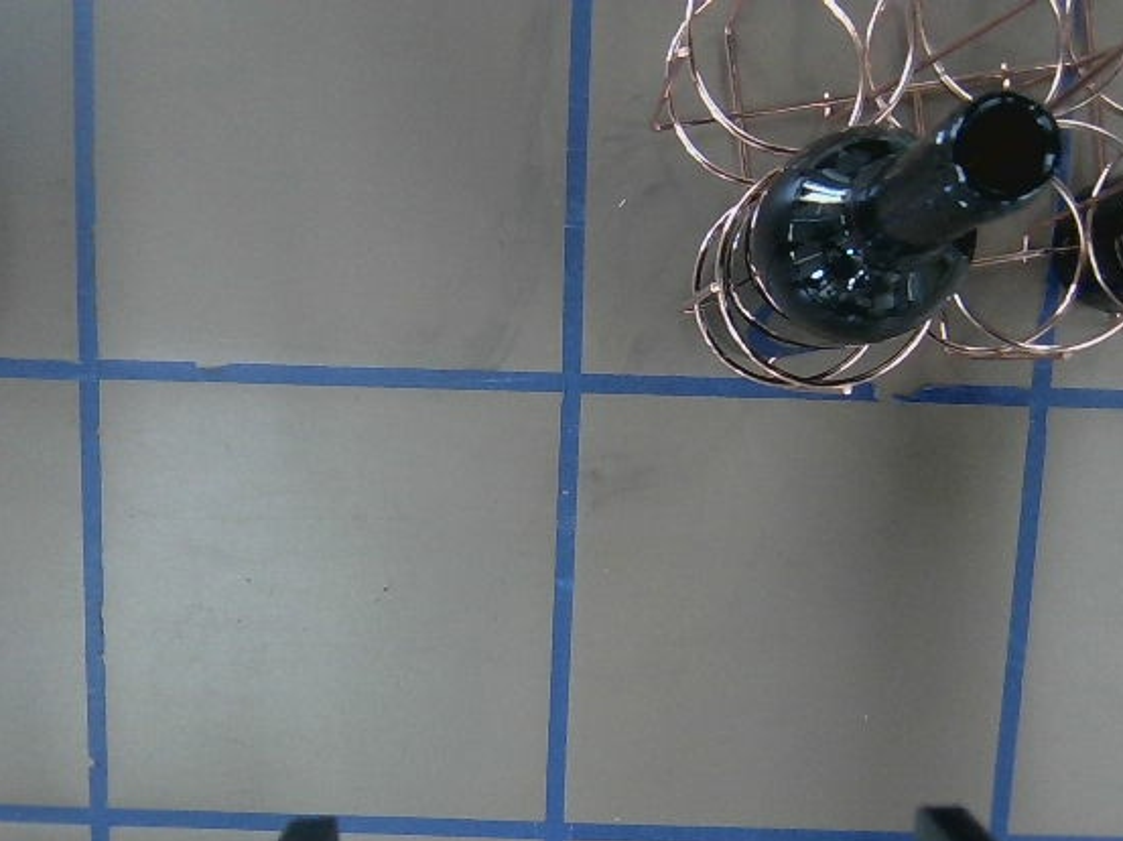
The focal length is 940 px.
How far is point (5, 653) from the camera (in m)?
0.495
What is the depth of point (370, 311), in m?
0.472
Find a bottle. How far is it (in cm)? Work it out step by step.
Location: (864, 224)
Edges: (836, 135), (967, 265)
Size in the image = √((967 - 836)² + (265 - 135)²) = 185 px
True size ≈ 6.0 cm
Distance from the camera = focal length · true size / size in the image = 940 · 6.0 / 185 = 30.5 cm
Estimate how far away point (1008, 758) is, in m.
0.500
